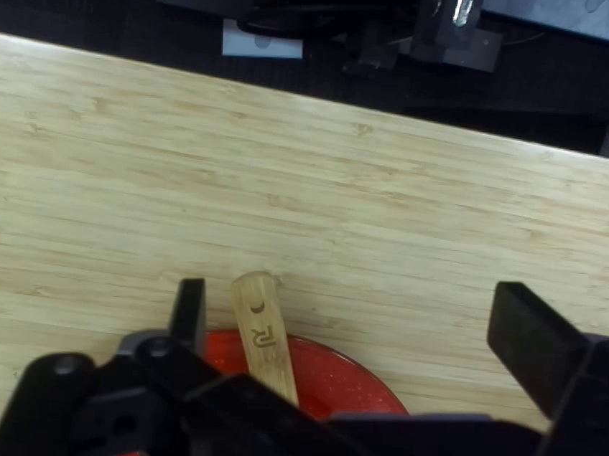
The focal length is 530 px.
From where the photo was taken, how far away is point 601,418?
93 mm

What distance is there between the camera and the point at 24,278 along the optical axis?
0.916 feet

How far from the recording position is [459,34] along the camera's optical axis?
0.766 ft

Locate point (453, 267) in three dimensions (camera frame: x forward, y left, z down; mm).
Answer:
(328, -89, 24)

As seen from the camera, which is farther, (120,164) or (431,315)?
(431,315)

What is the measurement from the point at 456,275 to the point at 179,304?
0.232 m

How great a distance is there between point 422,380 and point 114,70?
0.856 feet

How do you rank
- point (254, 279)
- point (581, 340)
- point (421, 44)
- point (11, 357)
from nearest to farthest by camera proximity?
point (581, 340) < point (421, 44) < point (254, 279) < point (11, 357)

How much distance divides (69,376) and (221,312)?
8.17 inches

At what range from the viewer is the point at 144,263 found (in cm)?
29.0

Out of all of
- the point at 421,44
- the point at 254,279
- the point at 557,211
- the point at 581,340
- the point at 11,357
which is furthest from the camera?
the point at 557,211

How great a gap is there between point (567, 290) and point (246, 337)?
0.209 metres

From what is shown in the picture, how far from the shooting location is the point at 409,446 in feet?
0.299

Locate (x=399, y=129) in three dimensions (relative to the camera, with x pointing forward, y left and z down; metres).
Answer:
(0.300, -0.052, -0.055)

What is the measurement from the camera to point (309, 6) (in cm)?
31.1

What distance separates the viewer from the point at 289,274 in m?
0.309

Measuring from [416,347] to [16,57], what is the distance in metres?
0.280

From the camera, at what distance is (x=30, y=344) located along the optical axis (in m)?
0.289

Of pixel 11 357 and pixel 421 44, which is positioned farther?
pixel 11 357

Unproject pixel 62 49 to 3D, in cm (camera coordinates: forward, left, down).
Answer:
(25.6, 12.2, -9.0)

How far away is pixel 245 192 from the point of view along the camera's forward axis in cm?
29.2

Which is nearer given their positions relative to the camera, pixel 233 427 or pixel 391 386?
pixel 233 427

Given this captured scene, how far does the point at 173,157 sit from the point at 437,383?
0.219 meters
